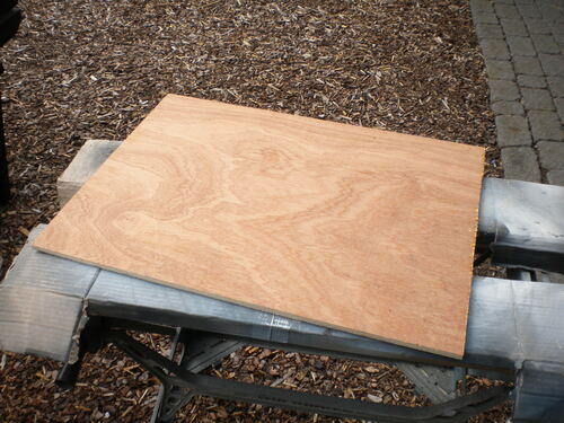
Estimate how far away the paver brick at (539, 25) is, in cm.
341.9
